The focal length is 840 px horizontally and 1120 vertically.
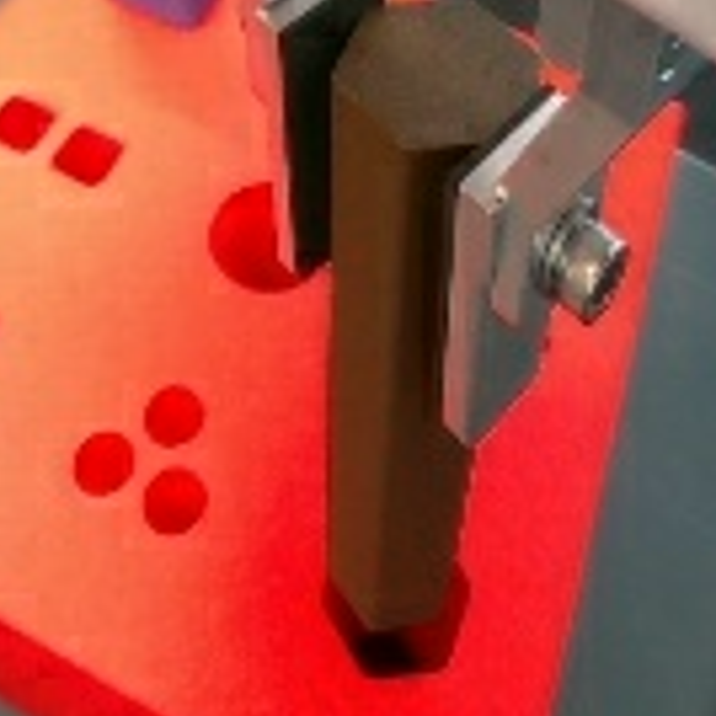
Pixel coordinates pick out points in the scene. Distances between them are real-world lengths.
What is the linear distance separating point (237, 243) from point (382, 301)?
0.460ft

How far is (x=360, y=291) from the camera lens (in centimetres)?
14.1

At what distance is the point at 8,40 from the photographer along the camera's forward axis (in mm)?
289

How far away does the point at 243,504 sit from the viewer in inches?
8.09

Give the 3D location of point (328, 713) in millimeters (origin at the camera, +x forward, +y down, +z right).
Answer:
(180, 59, -7)

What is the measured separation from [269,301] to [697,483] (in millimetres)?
155

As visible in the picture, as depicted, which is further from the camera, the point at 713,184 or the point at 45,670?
the point at 713,184

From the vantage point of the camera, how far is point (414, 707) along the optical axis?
18.3 cm

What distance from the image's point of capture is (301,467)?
0.699 feet

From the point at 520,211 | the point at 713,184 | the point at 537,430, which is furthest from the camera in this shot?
the point at 713,184

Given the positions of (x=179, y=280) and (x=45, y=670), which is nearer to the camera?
(x=45, y=670)

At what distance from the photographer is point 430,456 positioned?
15.9cm

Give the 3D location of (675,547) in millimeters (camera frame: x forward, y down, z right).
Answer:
(271, 47, 105)

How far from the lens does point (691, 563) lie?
26.8 cm

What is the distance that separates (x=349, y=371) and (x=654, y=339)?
0.655 ft

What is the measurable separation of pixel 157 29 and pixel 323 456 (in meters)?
0.147

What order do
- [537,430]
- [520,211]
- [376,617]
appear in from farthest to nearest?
1. [537,430]
2. [376,617]
3. [520,211]

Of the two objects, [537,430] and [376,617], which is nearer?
[376,617]

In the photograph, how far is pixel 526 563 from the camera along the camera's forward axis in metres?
0.204

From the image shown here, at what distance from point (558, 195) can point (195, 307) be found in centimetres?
14.6

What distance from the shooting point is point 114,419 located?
215mm

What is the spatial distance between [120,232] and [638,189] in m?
0.166

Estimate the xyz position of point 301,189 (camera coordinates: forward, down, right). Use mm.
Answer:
(148, -22, -10)
